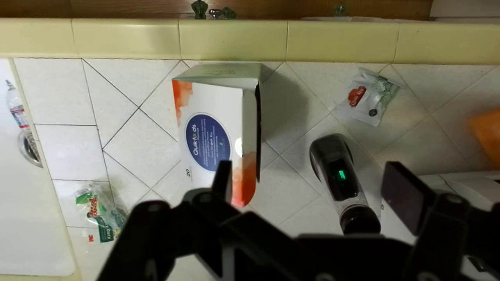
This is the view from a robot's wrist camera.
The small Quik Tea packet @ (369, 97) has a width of 6.6 centimeters.
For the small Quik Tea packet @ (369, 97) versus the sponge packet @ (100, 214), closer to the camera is the small Quik Tea packet.
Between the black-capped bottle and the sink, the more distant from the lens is the sink.
